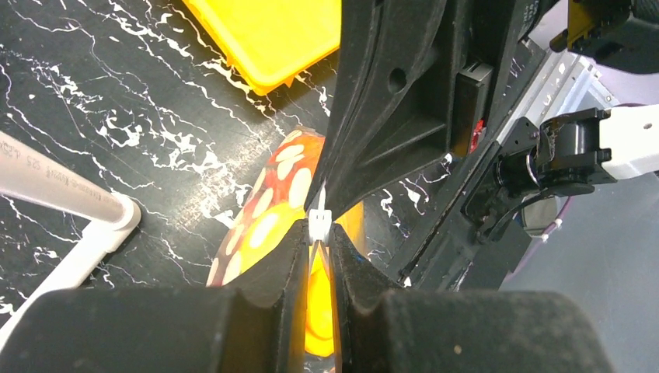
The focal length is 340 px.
1. depth of the surface at column 534, row 23
about 16 centimetres
2. Judging from the image, how far is the surface at column 475, row 85 from the surface at column 599, row 117?
about 31 centimetres
3. Looking at this photo, is the surface at column 599, row 117 or the surface at column 128, row 210 farther from where the picture was taken?
the surface at column 599, row 117
4. Is the distance from the camera to the surface at column 183, row 307 smaller than the distance from the camera to the surface at column 304, row 111? Return a boolean.
true
5. ok so the surface at column 224, row 170 and the surface at column 475, row 85, which one is further away from the camera in this shot
the surface at column 224, row 170
